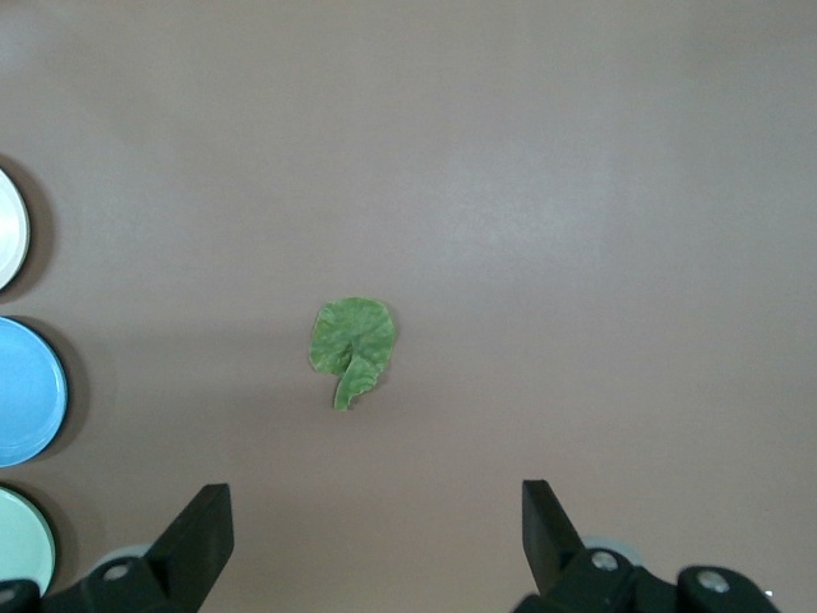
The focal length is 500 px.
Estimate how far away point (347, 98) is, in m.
0.604
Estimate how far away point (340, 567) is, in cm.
65.9
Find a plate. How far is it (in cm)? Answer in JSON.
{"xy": [32, 376], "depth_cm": 64.0}
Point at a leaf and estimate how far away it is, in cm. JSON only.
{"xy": [352, 335], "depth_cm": 62.7}
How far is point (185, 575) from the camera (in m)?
0.119
